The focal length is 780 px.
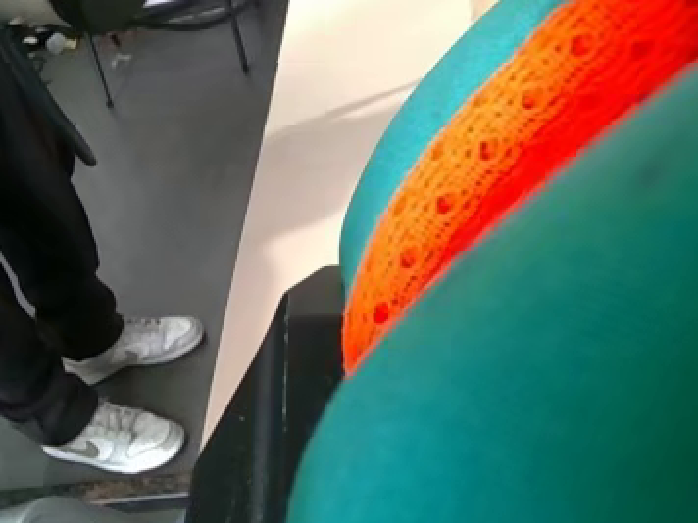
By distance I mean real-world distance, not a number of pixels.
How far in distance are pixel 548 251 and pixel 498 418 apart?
11 millimetres

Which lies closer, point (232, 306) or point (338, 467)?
point (338, 467)

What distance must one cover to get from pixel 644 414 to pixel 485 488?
1.1cm

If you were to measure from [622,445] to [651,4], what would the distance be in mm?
31

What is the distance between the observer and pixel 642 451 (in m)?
0.047

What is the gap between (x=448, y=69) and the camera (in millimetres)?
70

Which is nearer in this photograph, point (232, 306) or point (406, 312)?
point (406, 312)

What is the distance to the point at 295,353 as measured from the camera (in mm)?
74

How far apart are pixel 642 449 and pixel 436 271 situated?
2.2cm

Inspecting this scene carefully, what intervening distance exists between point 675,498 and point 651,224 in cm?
1.6

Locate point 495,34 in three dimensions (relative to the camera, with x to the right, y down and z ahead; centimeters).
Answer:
(1.2, -1.9, 6.5)

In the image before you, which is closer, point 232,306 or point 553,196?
point 553,196

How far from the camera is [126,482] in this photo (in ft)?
4.430

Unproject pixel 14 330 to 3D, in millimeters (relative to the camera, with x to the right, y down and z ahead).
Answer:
(-485, 100, 1104)

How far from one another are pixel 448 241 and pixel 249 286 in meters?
0.327

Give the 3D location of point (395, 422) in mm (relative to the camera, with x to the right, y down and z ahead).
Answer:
(3, 11, 53)

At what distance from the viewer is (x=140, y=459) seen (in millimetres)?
1372

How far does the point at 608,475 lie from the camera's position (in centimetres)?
4.7

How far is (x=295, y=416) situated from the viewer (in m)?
0.069

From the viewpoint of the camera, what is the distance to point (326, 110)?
0.493 metres

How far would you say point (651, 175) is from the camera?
0.152 feet
